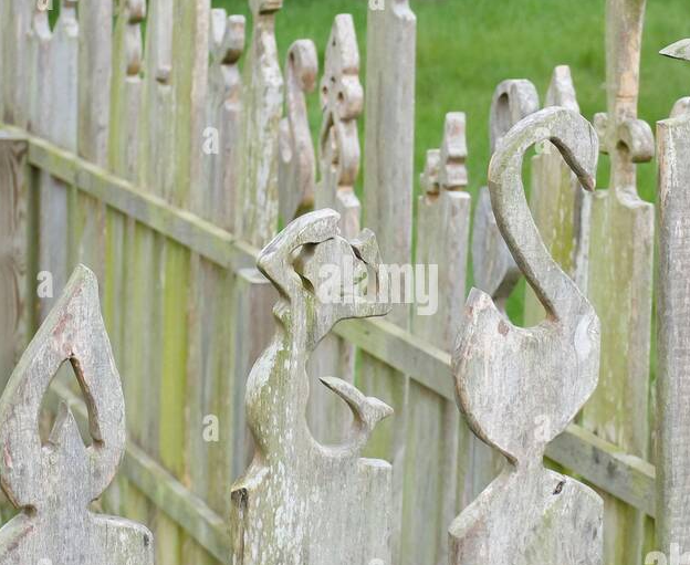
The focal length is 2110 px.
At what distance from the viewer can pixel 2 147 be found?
5184 millimetres

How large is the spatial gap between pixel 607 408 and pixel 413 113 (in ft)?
2.75

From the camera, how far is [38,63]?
5.08 m

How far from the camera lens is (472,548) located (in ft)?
6.66

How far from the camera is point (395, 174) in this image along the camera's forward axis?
135 inches

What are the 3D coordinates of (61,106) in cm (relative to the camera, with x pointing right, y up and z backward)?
(-66, 41, -495)

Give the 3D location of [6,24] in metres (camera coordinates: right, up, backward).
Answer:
(-0.85, 0.65, -5.34)

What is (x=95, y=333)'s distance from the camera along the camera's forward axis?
1886 mm

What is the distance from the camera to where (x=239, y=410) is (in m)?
3.92

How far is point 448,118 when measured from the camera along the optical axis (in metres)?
3.24

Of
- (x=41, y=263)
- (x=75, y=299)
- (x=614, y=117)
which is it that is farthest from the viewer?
(x=41, y=263)

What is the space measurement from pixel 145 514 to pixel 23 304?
2.66 ft

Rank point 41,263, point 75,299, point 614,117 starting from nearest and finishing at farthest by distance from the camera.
point 75,299 → point 614,117 → point 41,263

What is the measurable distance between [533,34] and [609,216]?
251 inches

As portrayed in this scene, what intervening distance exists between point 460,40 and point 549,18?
59 centimetres

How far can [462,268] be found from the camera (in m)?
3.08

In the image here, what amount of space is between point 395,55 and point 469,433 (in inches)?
26.0

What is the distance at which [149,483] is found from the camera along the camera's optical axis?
4509mm

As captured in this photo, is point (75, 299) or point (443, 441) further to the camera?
point (443, 441)

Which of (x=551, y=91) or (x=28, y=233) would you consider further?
(x=28, y=233)

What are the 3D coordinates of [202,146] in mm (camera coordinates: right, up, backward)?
(-274, 262, -4076)

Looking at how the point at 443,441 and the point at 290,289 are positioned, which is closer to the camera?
the point at 290,289

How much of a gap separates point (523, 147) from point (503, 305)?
798 millimetres
